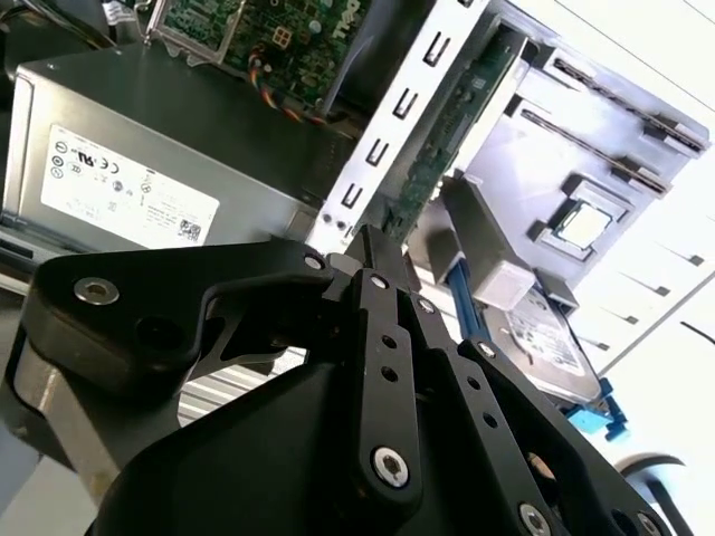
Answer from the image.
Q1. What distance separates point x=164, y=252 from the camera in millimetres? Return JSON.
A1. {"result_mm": 88}

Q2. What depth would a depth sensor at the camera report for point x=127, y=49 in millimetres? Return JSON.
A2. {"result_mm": 255}

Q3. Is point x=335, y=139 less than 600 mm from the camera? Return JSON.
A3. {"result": true}

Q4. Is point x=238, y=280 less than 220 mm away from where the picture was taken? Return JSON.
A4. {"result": true}

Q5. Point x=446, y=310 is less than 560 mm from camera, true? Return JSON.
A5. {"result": true}

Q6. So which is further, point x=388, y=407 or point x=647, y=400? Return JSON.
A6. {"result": "point x=647, y=400"}

